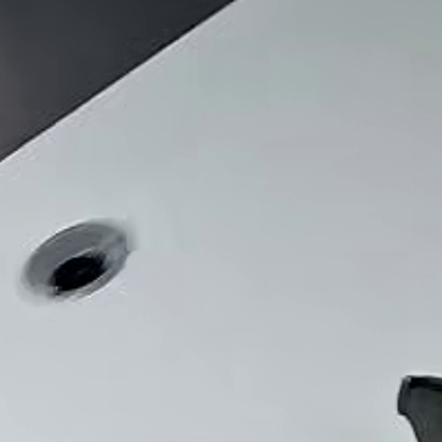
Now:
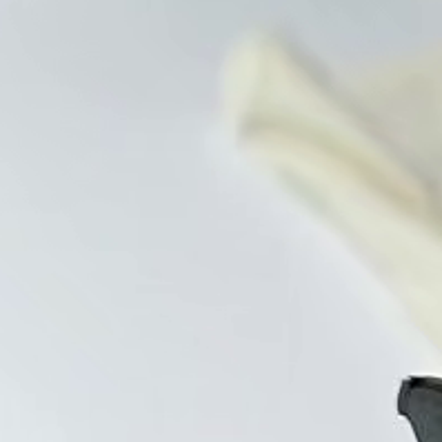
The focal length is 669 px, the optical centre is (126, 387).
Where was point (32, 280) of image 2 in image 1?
out of view
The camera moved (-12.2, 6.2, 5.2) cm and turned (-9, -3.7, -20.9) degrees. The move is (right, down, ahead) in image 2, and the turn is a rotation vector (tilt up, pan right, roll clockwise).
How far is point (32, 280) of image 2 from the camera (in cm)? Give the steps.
Same point in image 1: out of view, so can't triangulate
Depth ≈ 22.8 cm
